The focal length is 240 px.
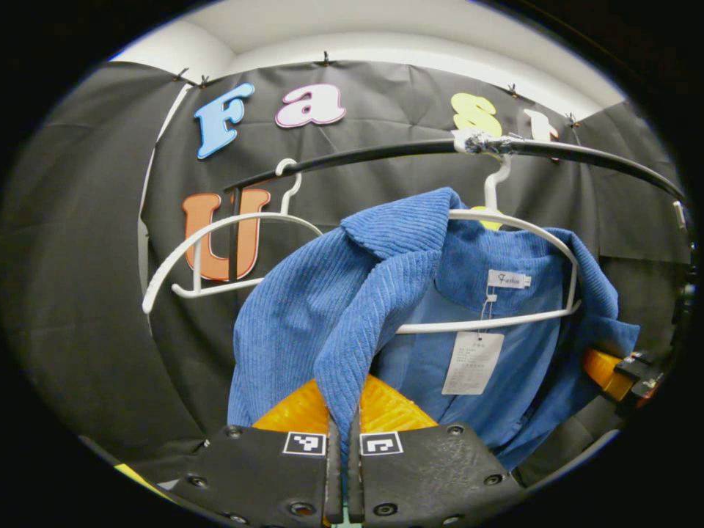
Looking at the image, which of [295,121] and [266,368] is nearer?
[266,368]

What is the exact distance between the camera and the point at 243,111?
0.527m

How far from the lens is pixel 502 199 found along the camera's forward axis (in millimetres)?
555

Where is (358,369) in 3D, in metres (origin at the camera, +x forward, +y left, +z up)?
(0.098, -0.003, -0.056)

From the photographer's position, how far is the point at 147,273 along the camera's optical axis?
22.00 inches

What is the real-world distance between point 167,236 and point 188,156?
0.986 ft

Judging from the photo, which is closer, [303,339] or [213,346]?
[303,339]

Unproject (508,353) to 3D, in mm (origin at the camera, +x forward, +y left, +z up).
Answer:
(177, -155, -99)

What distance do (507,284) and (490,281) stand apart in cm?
1.9

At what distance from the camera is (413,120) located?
540 millimetres

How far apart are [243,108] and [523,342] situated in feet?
2.959

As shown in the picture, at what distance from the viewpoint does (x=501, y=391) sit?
0.178m

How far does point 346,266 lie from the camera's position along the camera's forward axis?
5.49 inches

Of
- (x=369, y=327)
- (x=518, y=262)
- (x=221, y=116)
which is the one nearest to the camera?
(x=369, y=327)

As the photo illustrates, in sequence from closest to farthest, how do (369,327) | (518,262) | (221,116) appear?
(369,327), (518,262), (221,116)

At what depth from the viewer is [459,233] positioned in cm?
16.4

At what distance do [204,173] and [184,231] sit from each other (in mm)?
209

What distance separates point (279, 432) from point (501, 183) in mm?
759

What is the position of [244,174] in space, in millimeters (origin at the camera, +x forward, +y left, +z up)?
(566, 299, 286)

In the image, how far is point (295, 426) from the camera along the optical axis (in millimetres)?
72

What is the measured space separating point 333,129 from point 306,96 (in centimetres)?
19.1

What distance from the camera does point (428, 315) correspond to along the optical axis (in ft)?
0.553

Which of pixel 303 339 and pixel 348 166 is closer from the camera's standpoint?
pixel 303 339
